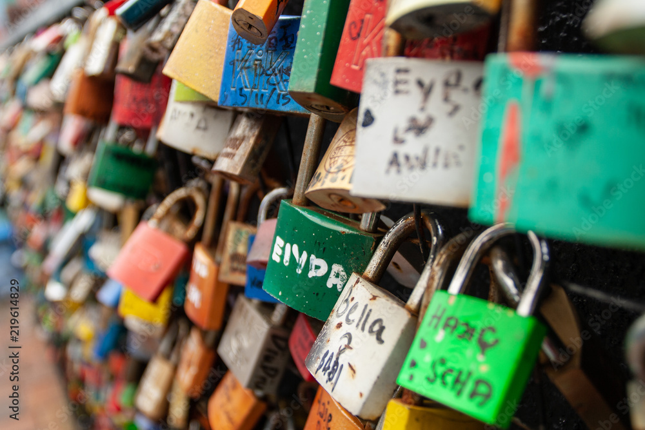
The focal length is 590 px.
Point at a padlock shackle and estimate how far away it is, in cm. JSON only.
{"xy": [309, 158], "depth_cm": 23.0}
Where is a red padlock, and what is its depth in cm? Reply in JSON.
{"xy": [157, 249], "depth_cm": 34.4}
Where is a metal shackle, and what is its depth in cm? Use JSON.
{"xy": [484, 246], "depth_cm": 17.3}
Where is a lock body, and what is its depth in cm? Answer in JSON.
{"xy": [417, 131], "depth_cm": 15.2}
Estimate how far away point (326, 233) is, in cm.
20.8
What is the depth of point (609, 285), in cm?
22.5
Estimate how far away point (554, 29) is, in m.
0.239
